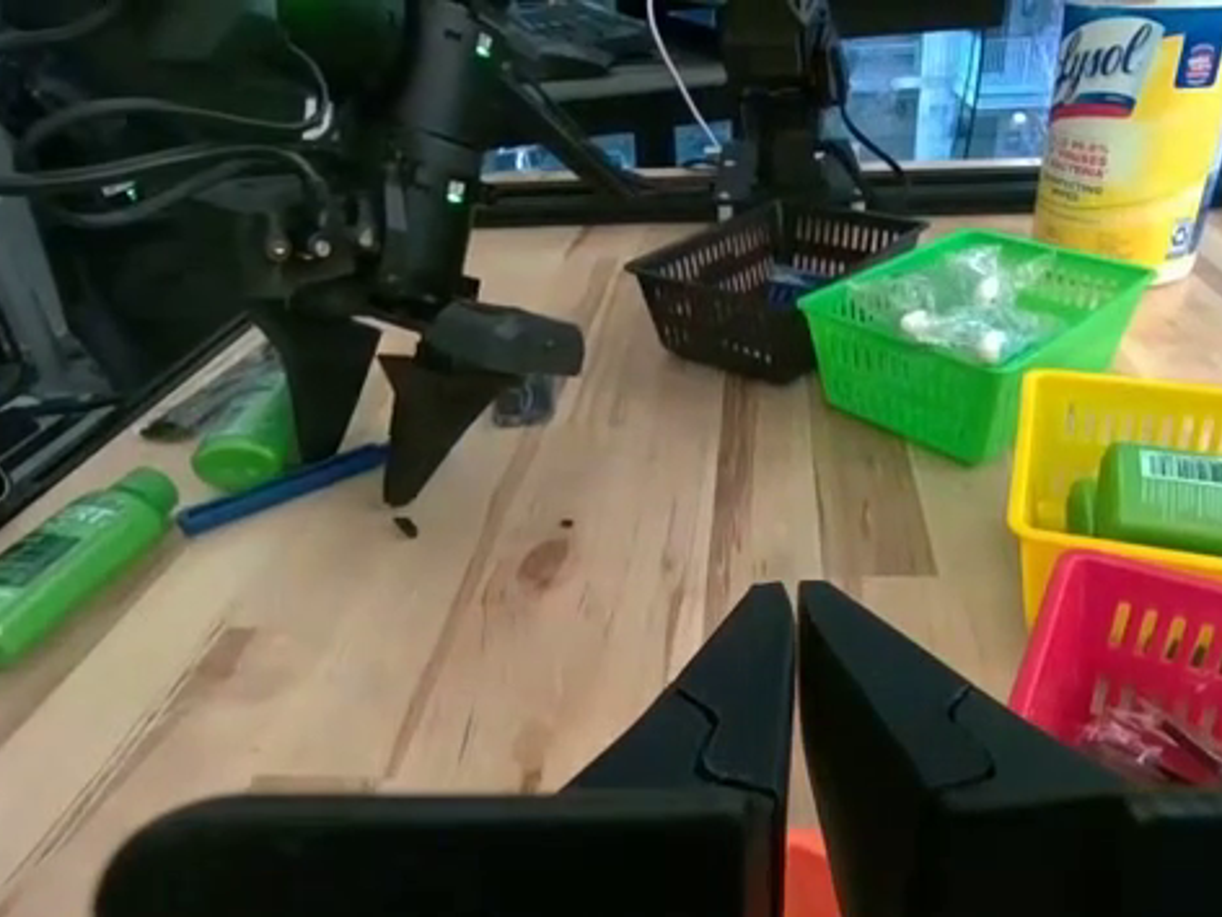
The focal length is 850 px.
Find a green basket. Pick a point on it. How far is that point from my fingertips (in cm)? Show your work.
Where the fingertips would meet: pixel (806, 615), depth ≈ 10.9 cm
Green basket: pixel (917, 389), depth ≈ 37.0 cm
Ahead = object depth - fingertip depth = 37.0 - 10.9 = 26.1 cm
Right of the fingertips ≈ 7.4 cm
Down from the fingertips ≈ -5.4 cm
Total distance = √(ahead² + right² + down²) = √(26.1² + 7.4² + (-5.4)²) = 27.7 cm
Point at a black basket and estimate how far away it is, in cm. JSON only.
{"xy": [744, 340], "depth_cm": 44.5}
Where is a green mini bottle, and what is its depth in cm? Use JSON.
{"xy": [19, 597], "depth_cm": 29.6}
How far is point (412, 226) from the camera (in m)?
0.348
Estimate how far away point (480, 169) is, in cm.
36.9
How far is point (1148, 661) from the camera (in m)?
0.229
